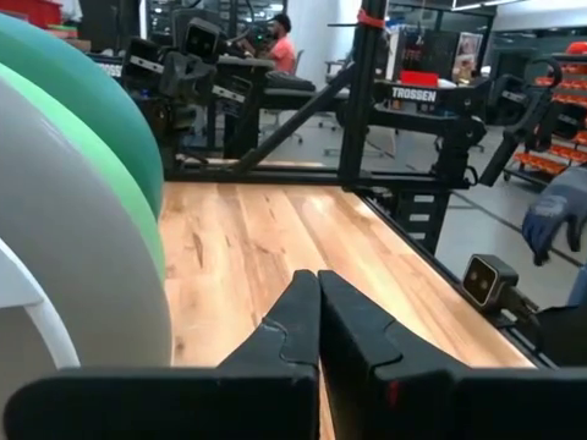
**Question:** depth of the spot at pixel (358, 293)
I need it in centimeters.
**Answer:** Roughly 8.9 centimetres from the viewpoint.

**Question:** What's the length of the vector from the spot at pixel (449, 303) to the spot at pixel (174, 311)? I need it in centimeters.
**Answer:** I get 29.3 centimetres.

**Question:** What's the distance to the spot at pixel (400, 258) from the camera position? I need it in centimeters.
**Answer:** About 52.8 centimetres from the camera.

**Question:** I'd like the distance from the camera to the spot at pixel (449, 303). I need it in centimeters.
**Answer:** Close to 43.8 centimetres.

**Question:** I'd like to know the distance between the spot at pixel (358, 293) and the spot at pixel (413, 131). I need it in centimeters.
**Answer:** Roughly 81.5 centimetres.

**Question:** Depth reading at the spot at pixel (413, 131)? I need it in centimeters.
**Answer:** The spot at pixel (413, 131) sits about 84.2 centimetres away.

